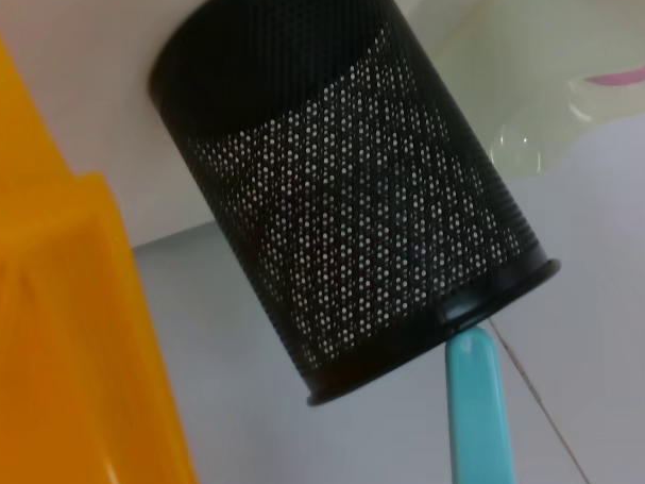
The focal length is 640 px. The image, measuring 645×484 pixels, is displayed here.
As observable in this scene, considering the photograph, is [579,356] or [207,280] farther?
[579,356]

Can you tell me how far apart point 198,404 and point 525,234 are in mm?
217

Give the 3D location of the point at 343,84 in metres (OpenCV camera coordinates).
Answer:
(0.005, -0.040, 0.165)

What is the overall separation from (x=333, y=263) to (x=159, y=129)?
93 mm

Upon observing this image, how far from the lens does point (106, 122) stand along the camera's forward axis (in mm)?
197

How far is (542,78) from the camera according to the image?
0.219 m

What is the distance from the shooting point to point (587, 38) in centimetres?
21.9

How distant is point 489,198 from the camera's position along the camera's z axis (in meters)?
0.171

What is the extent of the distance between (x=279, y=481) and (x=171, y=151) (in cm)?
18.9

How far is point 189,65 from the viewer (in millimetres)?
175

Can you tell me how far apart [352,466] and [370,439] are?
2.0 cm

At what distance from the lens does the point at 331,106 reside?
16.4 cm

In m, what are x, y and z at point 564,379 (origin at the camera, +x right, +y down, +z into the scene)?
(0.183, 0.104, 0.487)

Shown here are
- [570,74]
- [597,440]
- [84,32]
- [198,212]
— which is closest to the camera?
[84,32]

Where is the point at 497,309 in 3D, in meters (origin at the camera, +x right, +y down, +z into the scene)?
(0.043, 0.016, 0.156)

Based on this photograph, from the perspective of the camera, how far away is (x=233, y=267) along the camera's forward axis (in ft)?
1.231

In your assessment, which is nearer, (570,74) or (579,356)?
(570,74)

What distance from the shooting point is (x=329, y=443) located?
1.191 ft

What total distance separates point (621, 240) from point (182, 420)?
45.1 cm

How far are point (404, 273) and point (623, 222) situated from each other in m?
0.528

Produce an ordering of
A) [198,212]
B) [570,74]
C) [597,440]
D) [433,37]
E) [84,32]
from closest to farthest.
[84,32] → [570,74] → [433,37] → [198,212] → [597,440]

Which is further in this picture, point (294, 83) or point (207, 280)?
point (207, 280)

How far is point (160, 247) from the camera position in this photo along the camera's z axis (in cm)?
35.5
